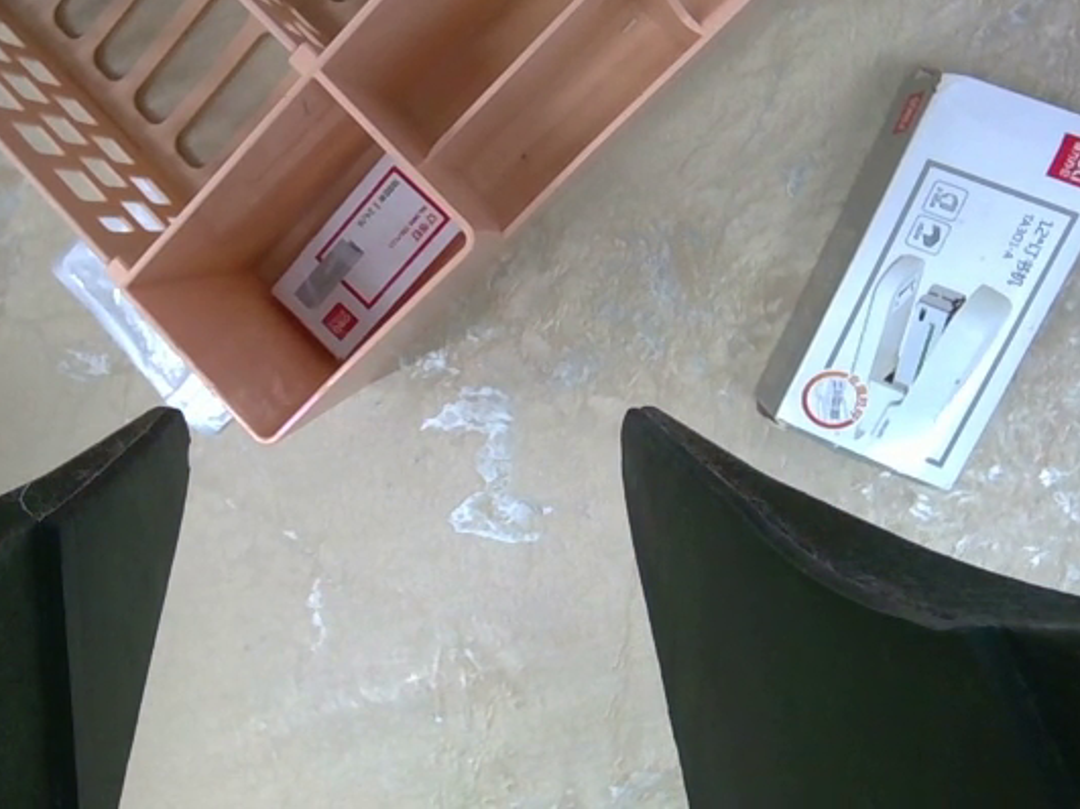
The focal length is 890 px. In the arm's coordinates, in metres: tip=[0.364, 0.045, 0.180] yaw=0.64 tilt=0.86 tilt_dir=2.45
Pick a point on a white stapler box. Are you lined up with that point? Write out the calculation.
White stapler box: at (948, 281)
Spot straight below the gripper: (531, 348)
Offset right in the picture ~ 0.122 m
Offset up in the picture ~ 0.024 m
Picture right, in the arm's axes = (cos(yaw), sin(yaw)) = (cos(0.64), sin(0.64)) = (0.802, 0.597)
Picture up, in the arm's axes = (-sin(yaw), cos(yaw)) = (-0.597, 0.802)
Move = offset right * picture right + offset up * picture up = 0.122 * (0.802, 0.597) + 0.024 * (-0.597, 0.802) = (0.084, 0.092) m
Goal = tip + move = (0.364, 0.045) + (0.084, 0.092) = (0.448, 0.137) m
Distance to move = sqrt(0.084**2 + 0.092**2) = 0.125 m
Lined up (within 0.02 m)? 0.125 >= 0.02, so no
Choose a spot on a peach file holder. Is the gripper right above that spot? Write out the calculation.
Peach file holder: at (206, 271)
Spot straight below the gripper: (531, 348)
Offset right in the picture ~ -0.097 m
Offset up in the picture ~ 0.026 m
Picture right, in the arm's axes = (cos(yaw), sin(yaw)) = (cos(0.64), sin(0.64)) = (0.802, 0.597)
Picture up, in the arm's axes = (-sin(yaw), cos(yaw)) = (-0.597, 0.802)
Move = offset right * picture right + offset up * picture up = -0.097 * (0.802, 0.597) + 0.026 * (-0.597, 0.802) = (-0.093, -0.037) m
Goal = tip + move = (0.364, 0.045) + (-0.093, -0.037) = (0.271, 0.008) m
Distance to move = sqrt((-0.093)**2 + (-0.037)**2) = 0.100 m
Lined up (within 0.02 m)? 0.100 >= 0.02, so no
